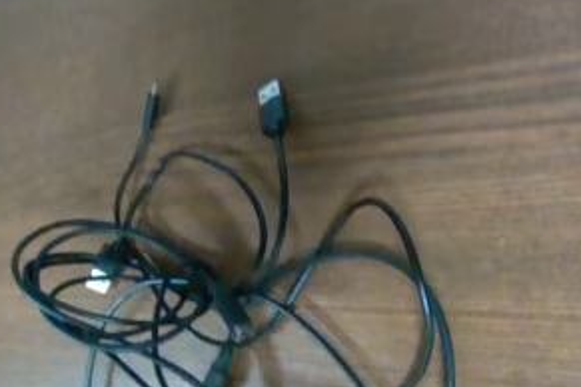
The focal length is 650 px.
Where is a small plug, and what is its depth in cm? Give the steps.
Pixel: (274, 108)
Edge pixels: (271, 82), (276, 136)
Apparent size = sqrt((276 - 271)^2 + (136 - 82)^2) = 54 px
Physical size: about 2.8 cm
Distance = focal length * physical size / apparent size = 650 * 2.8 / 54 = 33.7 cm
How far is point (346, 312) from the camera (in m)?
0.302
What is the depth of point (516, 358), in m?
0.256
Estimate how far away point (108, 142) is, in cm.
40.6
